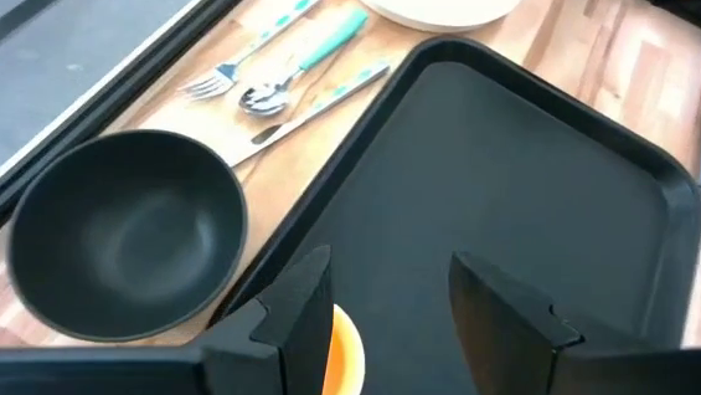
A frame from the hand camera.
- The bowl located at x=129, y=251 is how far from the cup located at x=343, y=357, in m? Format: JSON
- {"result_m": 0.21}
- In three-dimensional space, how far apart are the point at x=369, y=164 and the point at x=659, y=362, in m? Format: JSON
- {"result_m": 0.41}
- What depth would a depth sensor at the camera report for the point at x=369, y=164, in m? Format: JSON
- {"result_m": 0.44}
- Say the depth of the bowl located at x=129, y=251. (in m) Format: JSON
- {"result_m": 0.35}
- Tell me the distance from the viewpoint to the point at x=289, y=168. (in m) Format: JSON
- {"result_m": 0.42}
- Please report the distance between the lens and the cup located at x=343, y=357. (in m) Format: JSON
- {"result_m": 0.27}
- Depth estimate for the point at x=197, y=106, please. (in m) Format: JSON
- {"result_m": 0.43}
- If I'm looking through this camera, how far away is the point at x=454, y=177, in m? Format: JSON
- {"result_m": 0.45}
